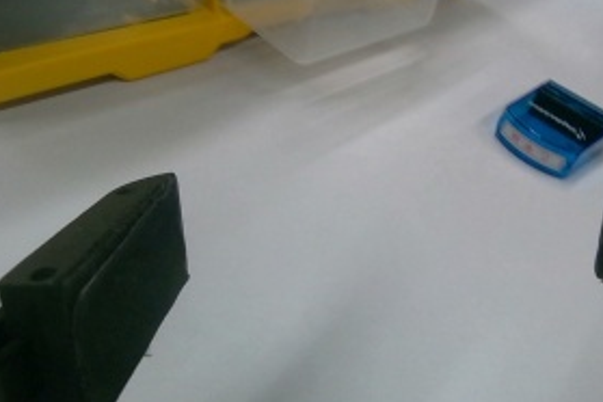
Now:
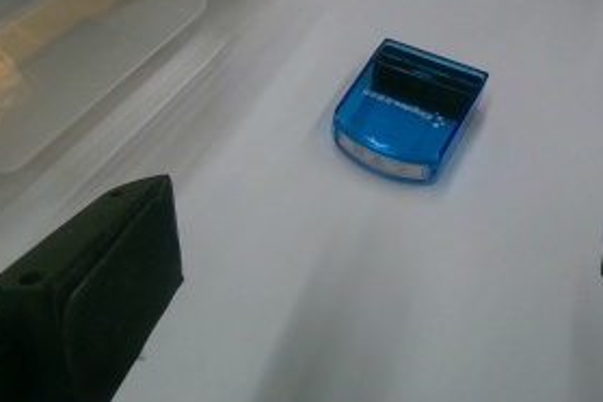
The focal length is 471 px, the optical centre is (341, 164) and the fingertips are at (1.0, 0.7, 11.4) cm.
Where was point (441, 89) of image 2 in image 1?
[586, 119]
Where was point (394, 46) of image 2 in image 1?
[555, 86]
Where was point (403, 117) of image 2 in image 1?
[555, 125]
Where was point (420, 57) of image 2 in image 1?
[573, 98]
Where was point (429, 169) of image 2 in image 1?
[565, 162]
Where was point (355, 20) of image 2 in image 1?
[521, 71]
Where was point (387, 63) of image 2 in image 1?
[549, 94]
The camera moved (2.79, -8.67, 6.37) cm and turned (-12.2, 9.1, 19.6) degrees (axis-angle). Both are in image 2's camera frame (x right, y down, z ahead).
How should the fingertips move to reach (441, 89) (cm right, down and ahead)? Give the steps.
Same point in image 1: (586, 119)
Lens distortion: small
Without the rotation = (586, 119) rotated by (12.2, -9.1, -19.6) degrees = (465, -46)
Parallax in y = -46 - 89 = -135 px
Pixels from centre = -46 - 164 = -210 px
Depth = (focal length × move down - pixels from centre × move ahead) / parallax = (471 × (-8.67) - (-210) × 6.37) / (-135) = (-4083.57 - (-1337.7)) / (-135) = -2745.87 / (-135) = 20.3 cm
Right of the camera = (x - centre x) × depth / focal length = (441 - 341) × 20.3 / 471 = 4.3 cm
Down from the camera = (y - centre y) × depth / focal length = (89 - 164) × 20.3 / 471 = -3.2 cm
Offset = (right, down, depth) - fingertips = (4.3, -3.2, 20.3) - (1.0, 0.7, 11.4) = (3.3, -3.9, 8.9) cm
Would the fingertips close on that exact spot? no
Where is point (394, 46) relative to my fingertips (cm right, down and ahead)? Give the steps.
Same point in image 1: (555, 86)
Lens distortion: small
Without the rotation = (555, 86) rotated by (12.2, -9.1, -19.6) degrees = (428, -71)
Parallax in y = -71 - 46 = -117 px
Pixels from centre = -71 - 164 = -235 px
Depth = (focal length × move down - pixels from centre × move ahead) / parallax = (471 × (-8.67) - (-235) × 6.37) / (-117) = (-4083.57 - (-1496.95)) / (-117) = -2586.62 / (-117) = 22.1 cm
Right of the camera = (x - centre x) × depth / focal length = (394 - 341) × 22.1 / 471 = 2.5 cm
Down from the camera = (y - centre y) × depth / focal length = (46 - 164) × 22.1 / 471 = -5.5 cm
Offset = (right, down, depth) - fingertips = (2.5, -5.5, 22.1) - (1.0, 0.7, 11.4) = (1.5, -6.2, 10.7) cm
Would the fingertips close on that exact spot? no
